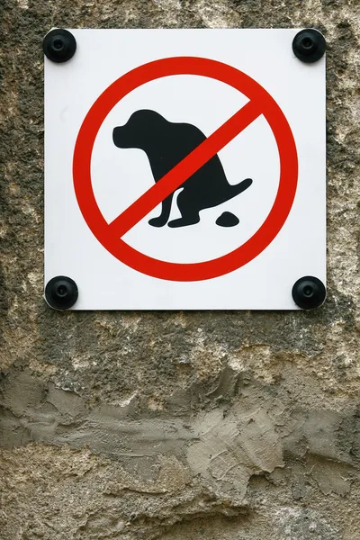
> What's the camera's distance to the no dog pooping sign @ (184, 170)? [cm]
71.6
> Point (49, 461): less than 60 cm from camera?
nope
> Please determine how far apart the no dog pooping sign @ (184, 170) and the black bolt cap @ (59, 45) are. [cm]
12.6
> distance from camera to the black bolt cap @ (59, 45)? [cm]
71.6
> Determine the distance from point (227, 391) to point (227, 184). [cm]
14.8
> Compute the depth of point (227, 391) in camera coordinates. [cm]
71.7
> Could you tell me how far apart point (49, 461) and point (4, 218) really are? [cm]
17.6
